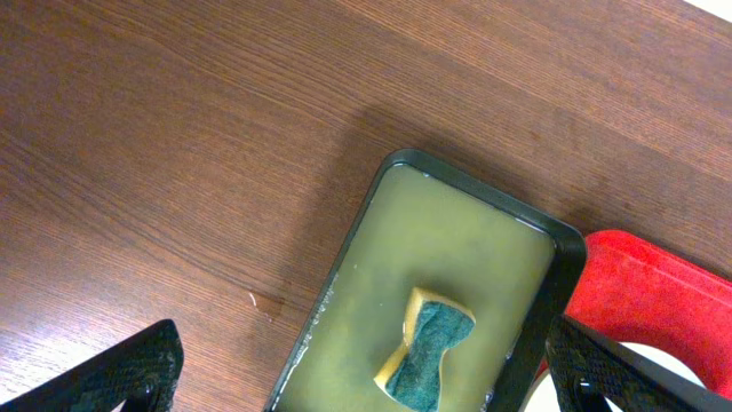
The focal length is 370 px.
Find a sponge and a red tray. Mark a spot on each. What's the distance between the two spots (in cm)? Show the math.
Sponge: at (438, 319), depth ≈ 30.4 cm
Red tray: at (649, 299), depth ≈ 34.5 cm
Offset across the image ≈ 20.6 cm
Depth offset = 34.5 - 30.4 = 4.1 cm
Distance = sqrt(offset across the image^2 + depth offset^2) = sqrt(20.6^2 + 4.1^2) = 21.0 cm
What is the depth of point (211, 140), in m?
0.321
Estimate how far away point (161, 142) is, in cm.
31.8
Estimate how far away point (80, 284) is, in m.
0.311
